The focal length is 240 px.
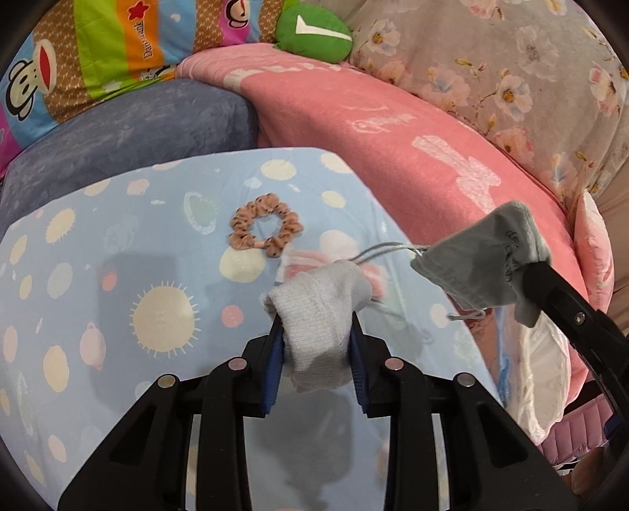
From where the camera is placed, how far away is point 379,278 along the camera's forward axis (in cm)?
25.6

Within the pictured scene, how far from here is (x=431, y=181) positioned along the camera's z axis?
1.148 feet

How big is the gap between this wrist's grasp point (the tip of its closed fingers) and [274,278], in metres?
0.104

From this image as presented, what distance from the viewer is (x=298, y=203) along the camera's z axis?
11.59 inches

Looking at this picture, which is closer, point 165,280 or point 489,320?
point 165,280

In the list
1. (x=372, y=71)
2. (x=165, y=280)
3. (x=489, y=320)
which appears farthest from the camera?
(x=372, y=71)

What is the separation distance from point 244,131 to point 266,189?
1.254 feet

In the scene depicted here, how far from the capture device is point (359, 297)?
123 mm

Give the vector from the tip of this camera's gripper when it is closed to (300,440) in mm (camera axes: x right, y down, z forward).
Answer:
(-11, 109, 17)

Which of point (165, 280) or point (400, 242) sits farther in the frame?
point (400, 242)

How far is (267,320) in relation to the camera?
201 millimetres

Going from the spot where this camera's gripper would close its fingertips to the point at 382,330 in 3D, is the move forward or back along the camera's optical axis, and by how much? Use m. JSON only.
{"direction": "forward", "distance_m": 0.090}

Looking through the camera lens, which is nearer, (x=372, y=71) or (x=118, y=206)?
(x=118, y=206)

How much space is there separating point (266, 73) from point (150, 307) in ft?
2.028

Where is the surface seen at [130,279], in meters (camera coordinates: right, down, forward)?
(-0.179, 0.023, 0.184)

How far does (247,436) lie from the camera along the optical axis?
0.140 m

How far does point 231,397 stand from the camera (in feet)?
0.199

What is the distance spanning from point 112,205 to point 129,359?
0.200m

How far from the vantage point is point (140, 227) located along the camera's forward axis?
218 mm

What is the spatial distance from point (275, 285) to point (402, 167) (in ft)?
0.947

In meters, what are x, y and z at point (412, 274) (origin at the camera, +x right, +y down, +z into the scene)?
(0.115, 0.023, 0.271)

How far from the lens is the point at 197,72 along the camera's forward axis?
1.768ft

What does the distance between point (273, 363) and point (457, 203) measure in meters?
0.375

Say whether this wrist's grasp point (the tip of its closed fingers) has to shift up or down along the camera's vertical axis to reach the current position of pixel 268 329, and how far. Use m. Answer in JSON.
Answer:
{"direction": "down", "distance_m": 0.028}

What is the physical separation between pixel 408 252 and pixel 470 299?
0.556 feet

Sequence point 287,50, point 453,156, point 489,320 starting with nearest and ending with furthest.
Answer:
point 489,320 < point 453,156 < point 287,50

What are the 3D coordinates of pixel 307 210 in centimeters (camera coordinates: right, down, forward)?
(-0.9, -5.4, 29.0)
